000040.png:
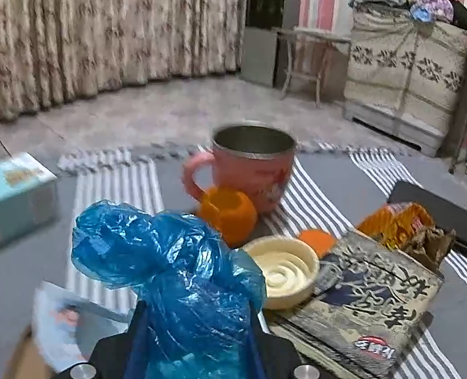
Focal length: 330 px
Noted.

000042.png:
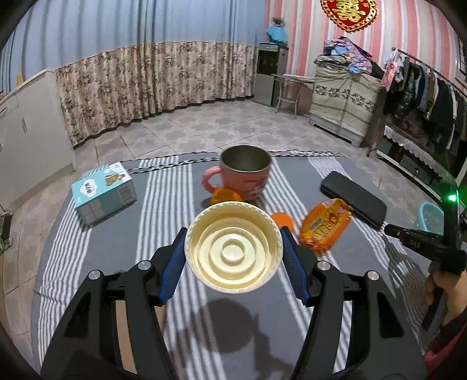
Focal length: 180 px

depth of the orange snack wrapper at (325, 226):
250 mm
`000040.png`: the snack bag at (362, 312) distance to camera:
207 mm
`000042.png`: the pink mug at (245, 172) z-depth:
239 mm
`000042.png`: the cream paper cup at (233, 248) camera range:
107 mm
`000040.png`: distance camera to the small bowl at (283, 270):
245 mm
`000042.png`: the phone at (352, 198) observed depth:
288 mm
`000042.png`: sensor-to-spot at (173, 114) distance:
2067 mm
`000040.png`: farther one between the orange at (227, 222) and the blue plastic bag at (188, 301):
the orange
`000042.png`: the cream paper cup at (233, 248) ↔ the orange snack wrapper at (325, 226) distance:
203 mm
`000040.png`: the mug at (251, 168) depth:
277 mm
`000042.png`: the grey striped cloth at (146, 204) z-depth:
271 mm
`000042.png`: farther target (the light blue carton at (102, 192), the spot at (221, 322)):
the light blue carton at (102, 192)
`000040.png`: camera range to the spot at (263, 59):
2751 mm
